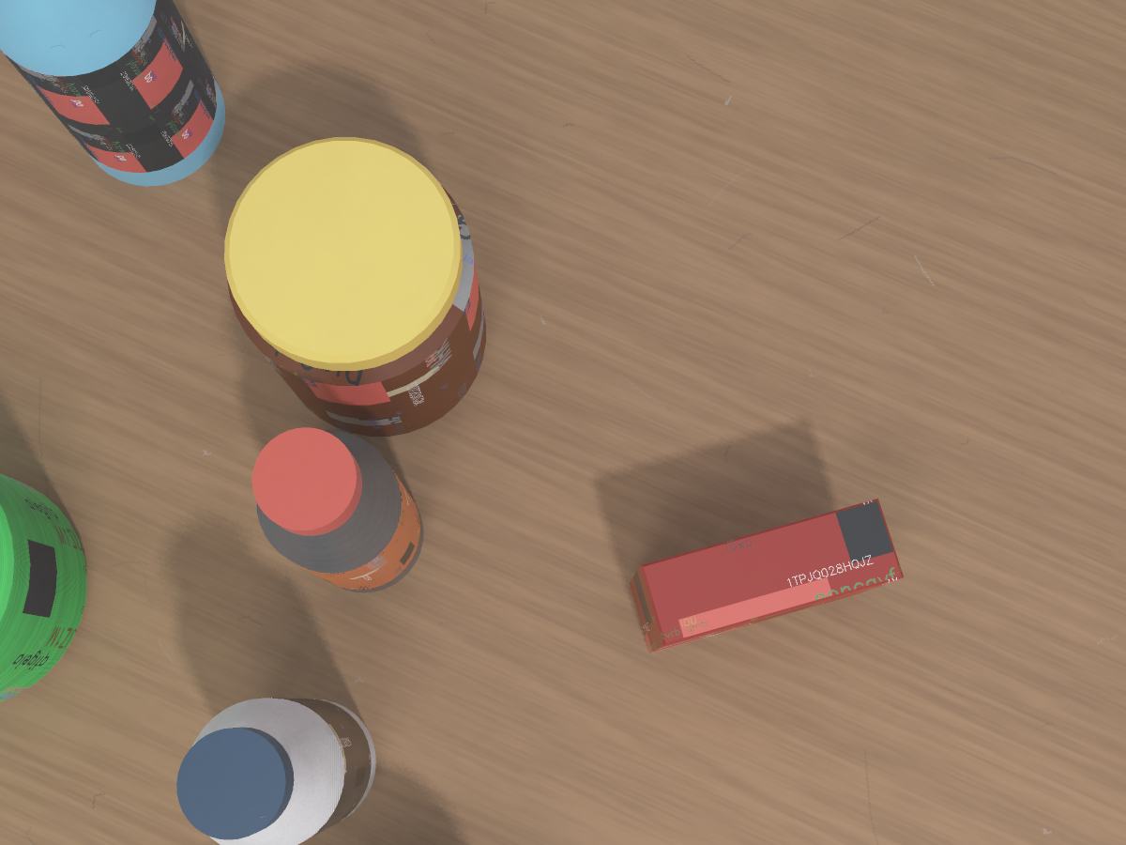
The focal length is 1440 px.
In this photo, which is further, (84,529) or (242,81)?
(242,81)

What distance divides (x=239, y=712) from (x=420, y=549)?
0.13m

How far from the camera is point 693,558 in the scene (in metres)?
0.47

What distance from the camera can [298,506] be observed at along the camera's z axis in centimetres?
41.1

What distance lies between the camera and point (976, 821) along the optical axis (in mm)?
529

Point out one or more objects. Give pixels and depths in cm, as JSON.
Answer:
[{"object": "box", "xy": [764, 576], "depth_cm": 47.4}, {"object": "bottle", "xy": [276, 771], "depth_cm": 39.6}]

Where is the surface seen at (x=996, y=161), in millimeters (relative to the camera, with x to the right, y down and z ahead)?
(174, -105, 579)

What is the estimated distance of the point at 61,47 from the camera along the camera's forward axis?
0.46m

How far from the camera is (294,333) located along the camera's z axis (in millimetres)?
444

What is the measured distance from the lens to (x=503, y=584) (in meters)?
0.55

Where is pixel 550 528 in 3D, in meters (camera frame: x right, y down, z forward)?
(-0.005, 0.040, 0.549)

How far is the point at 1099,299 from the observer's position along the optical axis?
1.863 feet

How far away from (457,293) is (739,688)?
188 millimetres

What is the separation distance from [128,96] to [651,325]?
0.21 metres

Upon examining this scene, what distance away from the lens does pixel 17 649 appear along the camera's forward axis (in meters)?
0.49

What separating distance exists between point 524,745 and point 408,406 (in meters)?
0.13

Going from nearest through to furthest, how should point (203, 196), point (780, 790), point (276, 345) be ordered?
point (276, 345) → point (780, 790) → point (203, 196)

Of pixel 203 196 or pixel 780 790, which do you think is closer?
pixel 780 790
